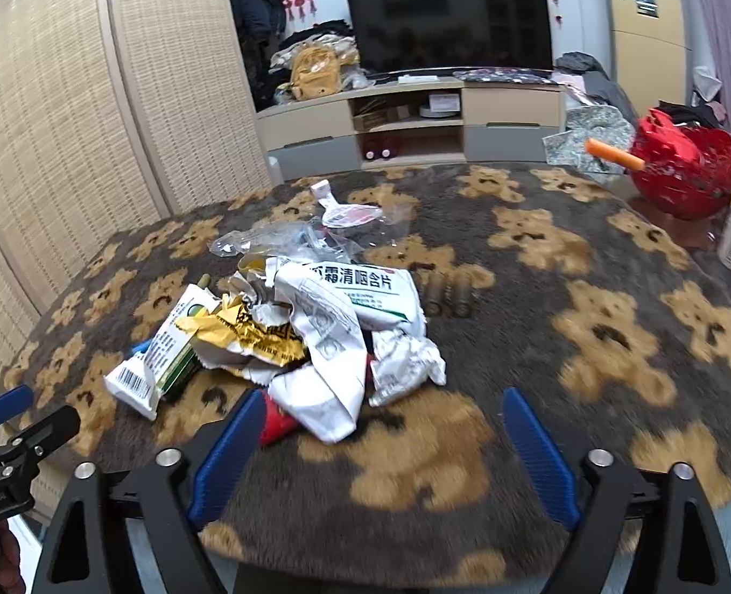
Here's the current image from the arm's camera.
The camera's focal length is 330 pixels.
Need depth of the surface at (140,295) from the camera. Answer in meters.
Roughly 0.385 meters
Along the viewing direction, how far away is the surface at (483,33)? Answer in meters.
Roughly 1.250 meters
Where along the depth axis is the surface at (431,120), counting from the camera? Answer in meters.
Roughly 1.365 meters
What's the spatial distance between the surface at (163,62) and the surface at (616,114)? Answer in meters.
Roughly 1.822 meters
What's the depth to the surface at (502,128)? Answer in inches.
Roughly 49.8 inches
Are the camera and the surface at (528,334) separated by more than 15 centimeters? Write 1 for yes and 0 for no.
1
